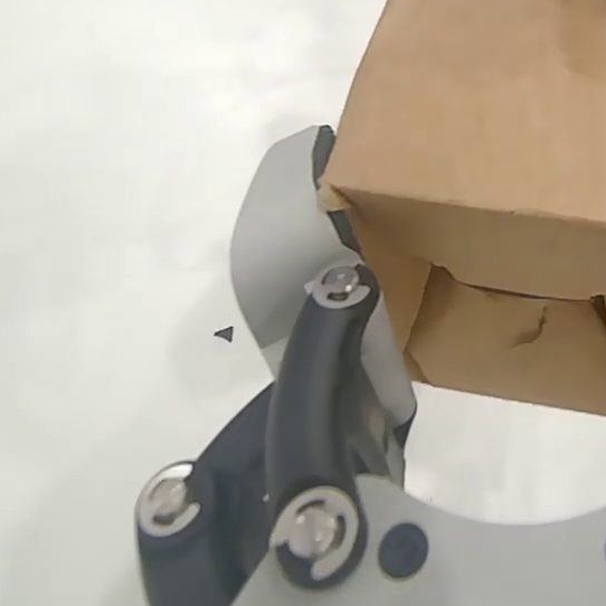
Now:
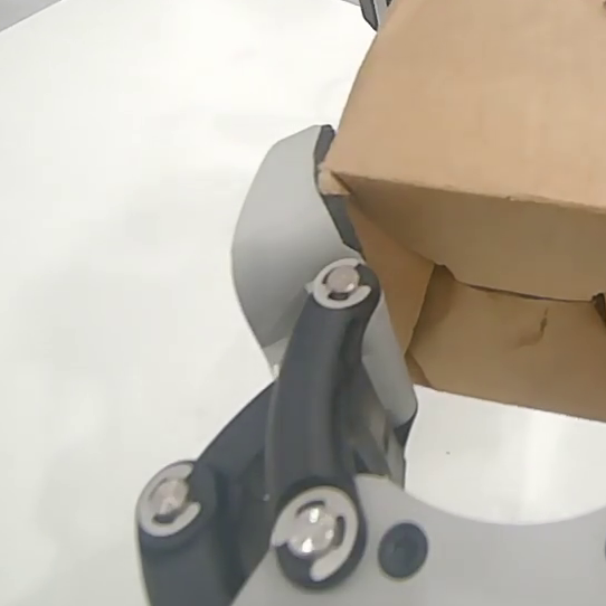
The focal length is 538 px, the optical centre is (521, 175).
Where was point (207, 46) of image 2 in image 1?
out of view
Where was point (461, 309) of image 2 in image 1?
moved
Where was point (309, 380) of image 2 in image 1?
on the gripper
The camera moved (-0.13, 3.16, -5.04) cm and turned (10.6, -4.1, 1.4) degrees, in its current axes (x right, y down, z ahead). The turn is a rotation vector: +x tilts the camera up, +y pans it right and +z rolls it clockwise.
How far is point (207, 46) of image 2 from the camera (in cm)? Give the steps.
Match in image 1: out of view, so can't triangulate
Depth ≈ 44.9 cm
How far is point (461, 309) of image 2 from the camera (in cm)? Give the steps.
Match in image 1: it moved, so can't triangulate
Depth ≈ 14.3 cm
